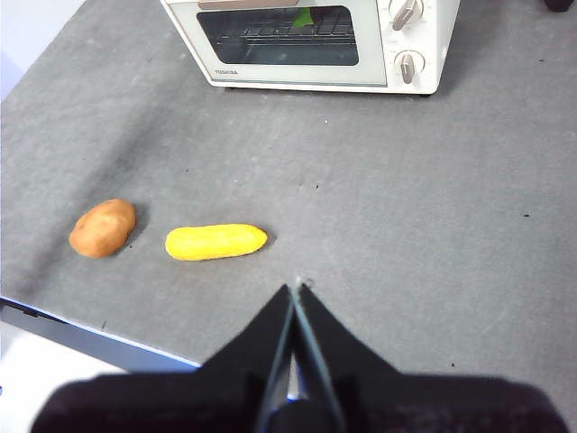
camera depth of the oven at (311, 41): 55.0 cm
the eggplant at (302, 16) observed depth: 52.2 cm
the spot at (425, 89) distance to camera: 53.4 cm
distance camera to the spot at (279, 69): 59.5 cm
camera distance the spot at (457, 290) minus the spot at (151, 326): -7.9 cm
